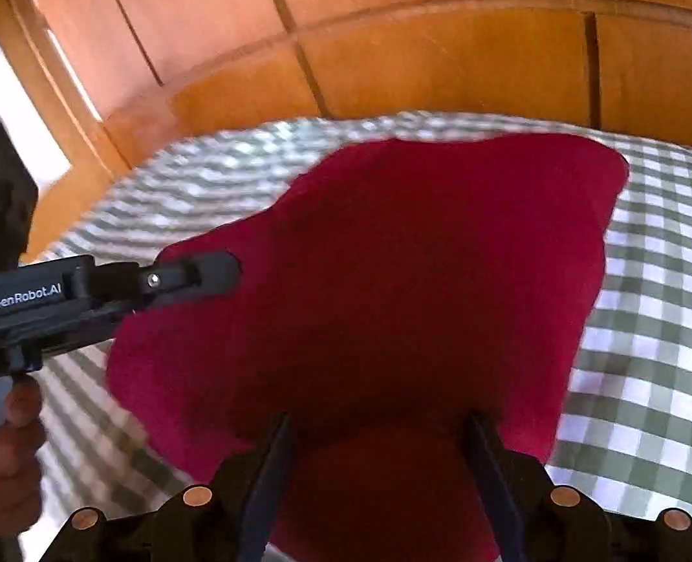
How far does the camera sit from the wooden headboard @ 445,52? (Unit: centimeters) 44.2 cm
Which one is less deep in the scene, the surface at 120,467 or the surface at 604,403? The surface at 604,403
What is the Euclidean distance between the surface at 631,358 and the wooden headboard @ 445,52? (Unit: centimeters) 43.0 cm
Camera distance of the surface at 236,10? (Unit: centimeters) 51.1 cm
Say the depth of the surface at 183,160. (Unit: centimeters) 68.3 cm
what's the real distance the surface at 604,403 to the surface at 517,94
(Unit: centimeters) 41.0 cm
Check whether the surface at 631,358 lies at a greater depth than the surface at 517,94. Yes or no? No
